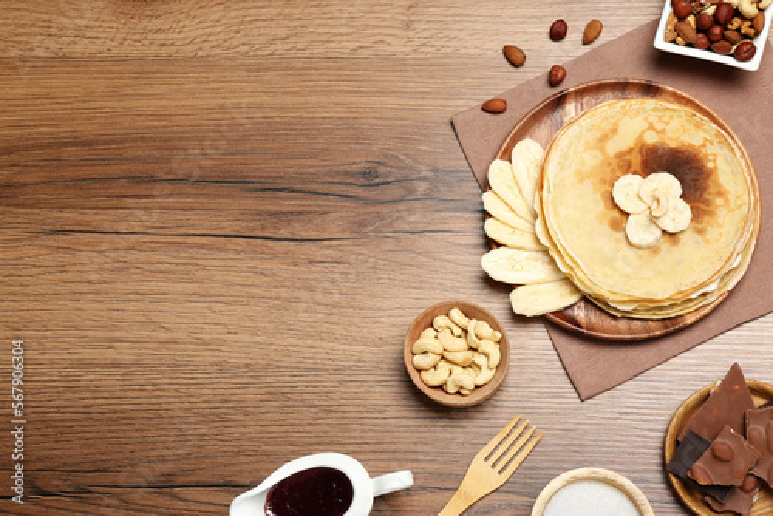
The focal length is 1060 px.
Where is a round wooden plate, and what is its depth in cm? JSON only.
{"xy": [546, 132], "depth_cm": 100.6}
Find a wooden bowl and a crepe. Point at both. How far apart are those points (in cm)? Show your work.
Wooden bowl: at (439, 391), depth ≈ 96.9 cm
Crepe: at (605, 221), depth ≈ 96.9 cm
Difference across the image ≈ 21.7 cm
Depth difference = 96.9 - 96.9 = 0.0 cm
Straight-line distance = √(difference across the image² + depth difference²) = √(21.7² + 0.0²) = 21.7 cm
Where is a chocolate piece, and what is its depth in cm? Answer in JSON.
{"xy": [722, 407], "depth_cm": 92.9}
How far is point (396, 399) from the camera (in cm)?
100.5
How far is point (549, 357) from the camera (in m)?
0.993
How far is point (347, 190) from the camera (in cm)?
103.6
